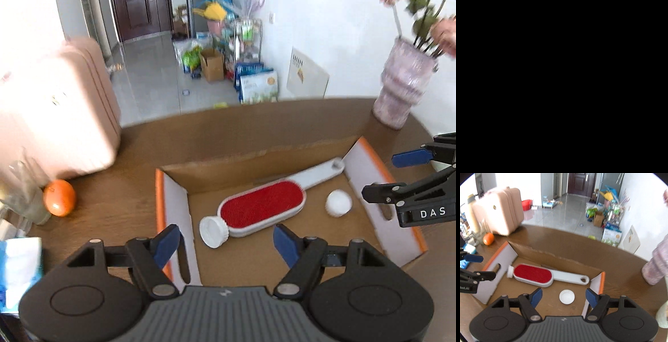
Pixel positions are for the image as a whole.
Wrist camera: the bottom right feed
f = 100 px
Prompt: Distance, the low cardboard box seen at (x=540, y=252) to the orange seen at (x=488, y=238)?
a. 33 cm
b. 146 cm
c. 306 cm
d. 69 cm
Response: a

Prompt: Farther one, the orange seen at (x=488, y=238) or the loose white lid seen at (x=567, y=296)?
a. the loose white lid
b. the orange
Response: b

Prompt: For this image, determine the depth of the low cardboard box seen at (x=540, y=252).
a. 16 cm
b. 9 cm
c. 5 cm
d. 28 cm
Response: d

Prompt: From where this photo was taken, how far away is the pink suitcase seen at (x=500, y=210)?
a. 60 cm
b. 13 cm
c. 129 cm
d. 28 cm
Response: d

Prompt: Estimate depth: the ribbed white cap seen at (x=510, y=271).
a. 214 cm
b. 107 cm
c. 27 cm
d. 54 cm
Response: c

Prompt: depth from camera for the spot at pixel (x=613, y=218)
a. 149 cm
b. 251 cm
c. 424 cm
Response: a

